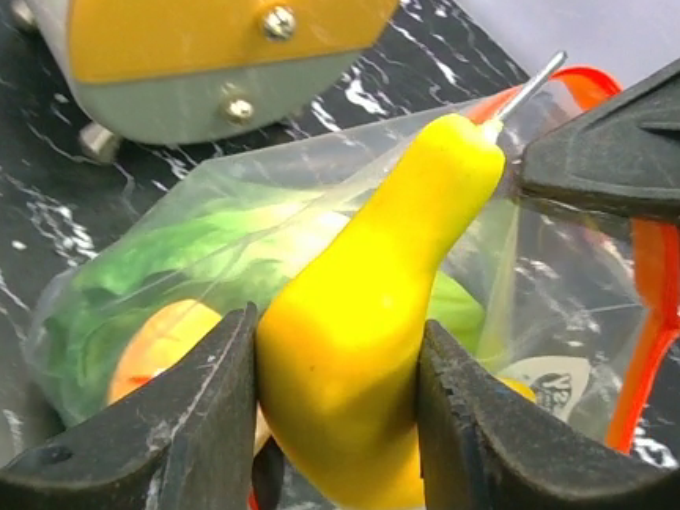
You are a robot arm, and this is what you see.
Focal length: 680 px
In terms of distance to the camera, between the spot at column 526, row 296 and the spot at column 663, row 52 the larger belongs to the spot at column 663, row 52.
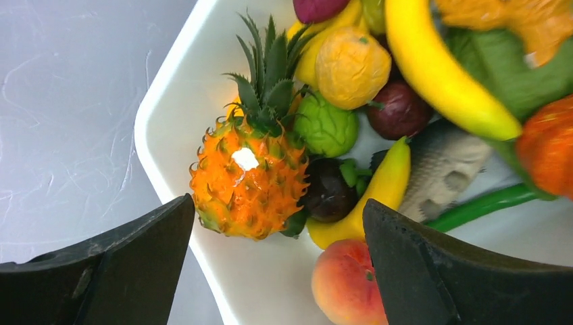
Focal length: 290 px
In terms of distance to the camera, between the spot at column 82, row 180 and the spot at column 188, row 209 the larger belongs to the spot at column 82, row 180.
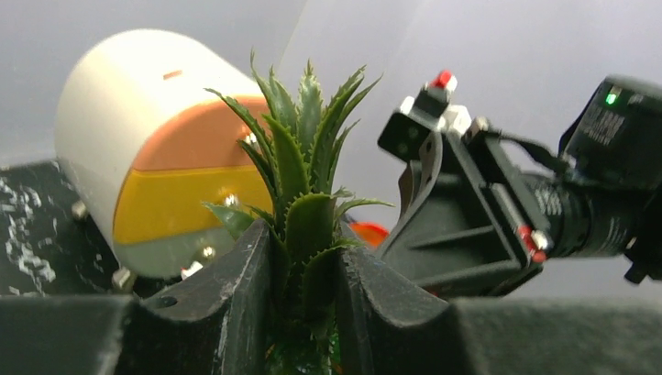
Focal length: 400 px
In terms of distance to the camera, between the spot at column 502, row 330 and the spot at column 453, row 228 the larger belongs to the spot at column 453, row 228.
